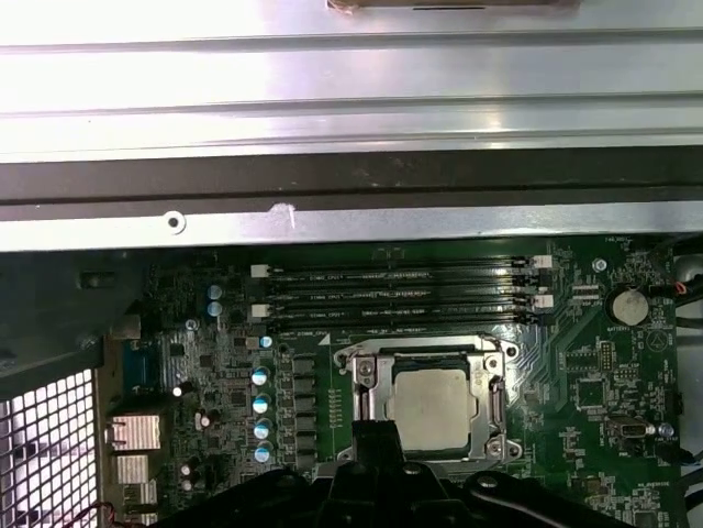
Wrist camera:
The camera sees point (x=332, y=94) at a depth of 10.4 inches.
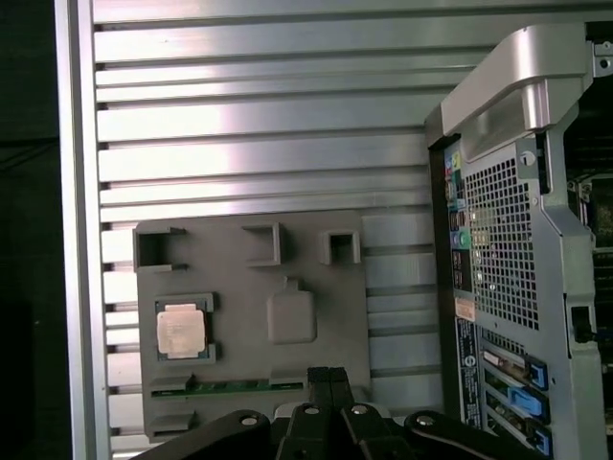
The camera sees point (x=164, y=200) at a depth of 14.7 inches.
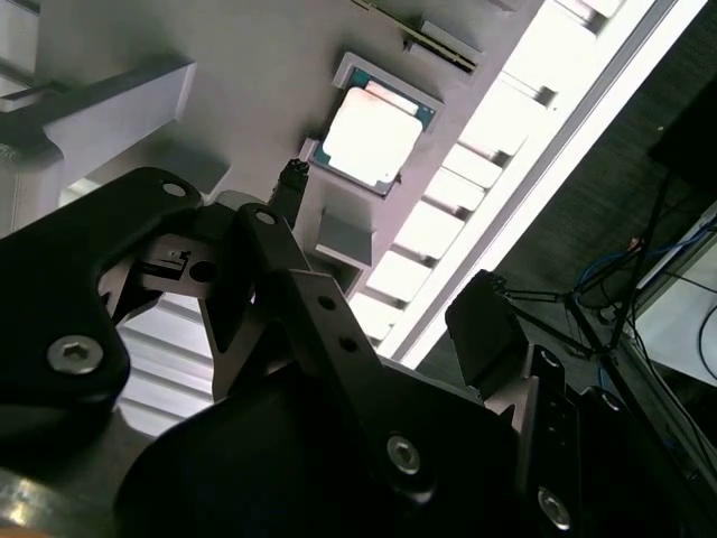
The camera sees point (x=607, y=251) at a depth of 49.3 inches.
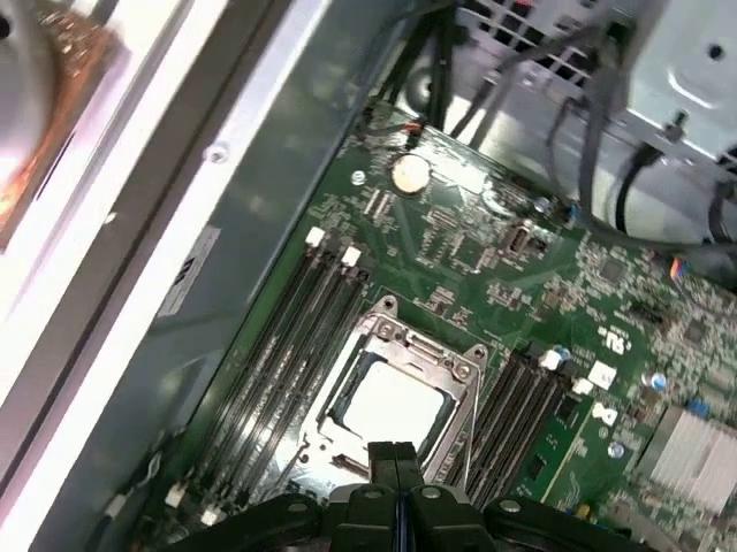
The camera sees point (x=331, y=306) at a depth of 9.5 inches.
